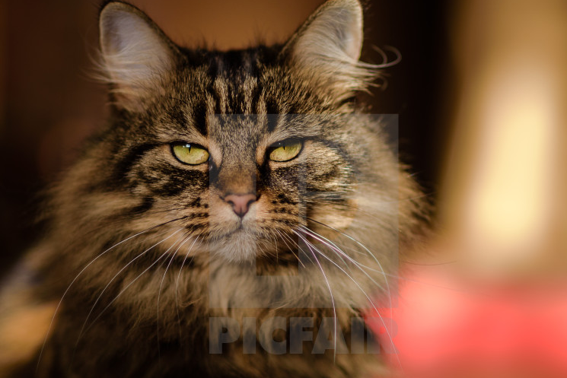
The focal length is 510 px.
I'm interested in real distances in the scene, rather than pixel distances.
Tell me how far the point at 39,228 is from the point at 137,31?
33cm

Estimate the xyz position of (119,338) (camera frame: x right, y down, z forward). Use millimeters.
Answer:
(-196, 180, 615)

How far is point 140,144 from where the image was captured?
0.59 metres

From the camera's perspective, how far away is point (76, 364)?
614 mm

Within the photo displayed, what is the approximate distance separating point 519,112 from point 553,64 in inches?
12.0

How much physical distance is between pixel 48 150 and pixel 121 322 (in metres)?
0.46

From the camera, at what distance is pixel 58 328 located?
0.64m

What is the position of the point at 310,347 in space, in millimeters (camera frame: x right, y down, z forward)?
(35, 199, 631)

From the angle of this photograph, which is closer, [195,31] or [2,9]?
[195,31]

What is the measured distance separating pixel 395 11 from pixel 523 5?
1.86 meters

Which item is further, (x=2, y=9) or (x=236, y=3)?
(x=2, y=9)

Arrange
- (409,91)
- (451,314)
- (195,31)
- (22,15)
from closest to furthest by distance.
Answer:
(195,31)
(409,91)
(22,15)
(451,314)

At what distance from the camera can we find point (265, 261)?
1.82 ft

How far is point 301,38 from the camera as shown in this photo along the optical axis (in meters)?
0.58

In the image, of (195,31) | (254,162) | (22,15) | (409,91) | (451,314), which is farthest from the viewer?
(451,314)

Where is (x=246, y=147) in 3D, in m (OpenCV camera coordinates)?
(-0.04, -0.04, 0.54)

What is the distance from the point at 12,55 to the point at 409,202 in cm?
80

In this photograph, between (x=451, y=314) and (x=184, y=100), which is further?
(x=451, y=314)

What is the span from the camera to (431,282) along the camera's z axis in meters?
0.73

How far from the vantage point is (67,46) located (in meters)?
0.82

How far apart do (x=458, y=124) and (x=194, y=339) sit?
62.1 inches

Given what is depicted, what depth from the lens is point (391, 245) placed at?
2.07ft

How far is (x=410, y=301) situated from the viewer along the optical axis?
677 millimetres
